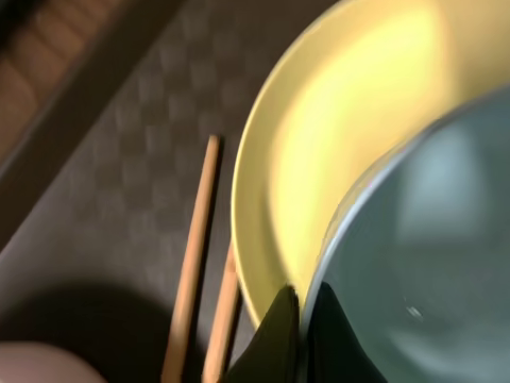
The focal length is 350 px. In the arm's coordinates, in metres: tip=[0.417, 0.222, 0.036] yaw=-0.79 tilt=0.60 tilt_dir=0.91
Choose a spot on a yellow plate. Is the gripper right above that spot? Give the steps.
Yellow plate: pixel (335, 138)
Going straight down, the gripper lands at: (310, 295)
Offset right in the picture: about 0.010 m
Offset up in the picture: about 0.063 m
Picture right, in the arm's axes = (cos(yaw), sin(yaw)) = (cos(-0.79), sin(-0.79)) = (0.704, -0.710)
Picture up, in the arm's axes = (-sin(yaw), cos(yaw)) = (0.710, 0.704)
Move = offset right * picture right + offset up * picture up = 0.010 * (0.704, -0.710) + 0.063 * (0.710, 0.704) = (0.052, 0.037) m
Target = tip + move = (0.417, 0.222) + (0.052, 0.037) = (0.469, 0.259) m
Distance to move = sqrt(0.052^2 + 0.037^2) = 0.064 m
Lined up (within 0.02 m)? 0.064 >= 0.02, so no
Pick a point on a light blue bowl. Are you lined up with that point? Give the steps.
Light blue bowl: pixel (495, 245)
Going straight down, the gripper lands at: (310, 295)
Offset right in the picture: about 0.069 m
Offset up in the picture: about 0.020 m
Picture right, in the arm's axes = (cos(yaw), sin(yaw)) = (cos(-0.79), sin(-0.79)) = (0.704, -0.710)
Picture up, in the arm's axes = (-sin(yaw), cos(yaw)) = (0.710, 0.704)
Move = offset right * picture right + offset up * picture up = 0.069 * (0.704, -0.710) + 0.020 * (0.710, 0.704) = (0.063, -0.035) m
Target = tip + move = (0.417, 0.222) + (0.063, -0.035) = (0.480, 0.187) m
Distance to move = sqrt(0.063^2 + (-0.035)^2) = 0.072 m
Lined up (within 0.02 m)? 0.072 >= 0.02, so no
